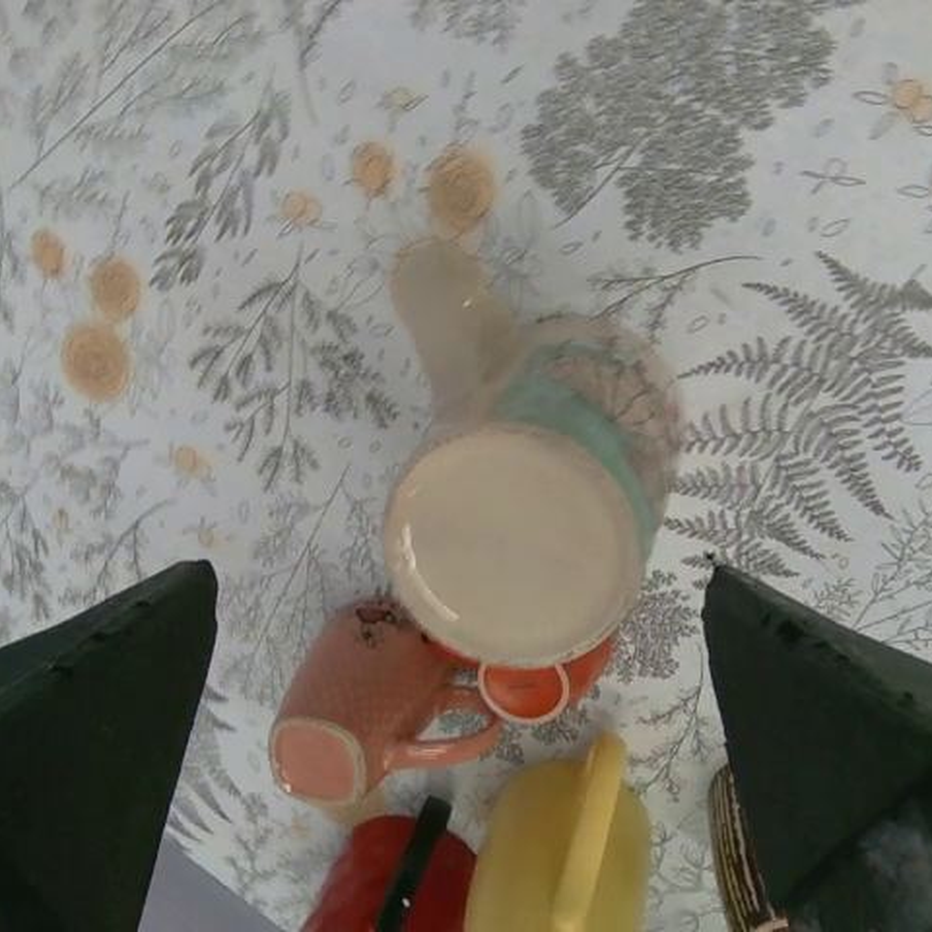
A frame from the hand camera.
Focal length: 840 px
**From the camera's view, which side of the red mug near (402, 872) should you push, right or left, to slide it toward the yellow mug near (562, 868)?**
left

**If a point cloud filter discards everything beyond a cutoff distance, which of the yellow mug near (562, 868) or the cream mug near (527, 499) could survive while the other is cut?**
the cream mug

**With +z pointing forward from the camera, does the red mug near (402, 872) have the lesser z coordinate compared with the cream mug near (527, 499)?**
no

**Sweeping your eyes across the image from right to left, which do you reach first, the yellow mug near (562, 868) or the red mug near (402, 872)?**
the yellow mug

